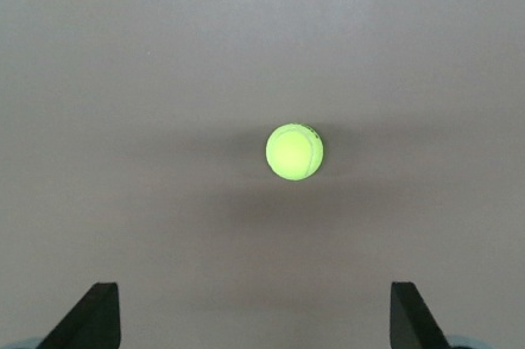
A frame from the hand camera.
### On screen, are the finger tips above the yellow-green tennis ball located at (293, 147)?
No.

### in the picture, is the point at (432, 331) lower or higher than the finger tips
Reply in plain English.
In the picture, the point at (432, 331) appears lower than the finger tips.

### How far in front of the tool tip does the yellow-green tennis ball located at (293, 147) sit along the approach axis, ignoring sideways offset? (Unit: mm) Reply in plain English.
In the gripper's forward direction, the gap from the tips to the yellow-green tennis ball located at (293, 147) measures 323 millimeters.

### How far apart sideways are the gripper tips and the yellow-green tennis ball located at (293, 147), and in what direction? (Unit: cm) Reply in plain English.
The lateral shift required before the jaws line up with the yellow-green tennis ball located at (293, 147) is 1.9 centimeters to the right.

